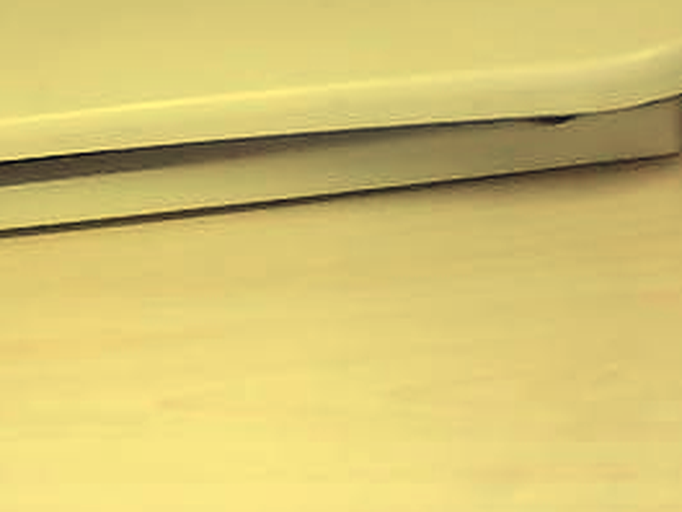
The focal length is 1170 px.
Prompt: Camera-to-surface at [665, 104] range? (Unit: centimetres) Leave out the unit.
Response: 39.3

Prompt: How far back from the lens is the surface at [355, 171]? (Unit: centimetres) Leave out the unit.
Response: 43.0

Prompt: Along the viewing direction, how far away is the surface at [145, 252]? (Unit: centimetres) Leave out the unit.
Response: 44.8

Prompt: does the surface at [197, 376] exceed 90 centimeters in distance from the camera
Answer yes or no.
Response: no

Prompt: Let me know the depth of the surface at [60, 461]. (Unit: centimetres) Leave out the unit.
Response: 35.6

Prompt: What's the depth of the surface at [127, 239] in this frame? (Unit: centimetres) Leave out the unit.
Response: 45.8

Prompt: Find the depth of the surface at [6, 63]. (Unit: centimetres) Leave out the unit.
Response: 48.2

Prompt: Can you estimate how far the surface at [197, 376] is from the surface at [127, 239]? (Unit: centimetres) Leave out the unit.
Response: 10.1

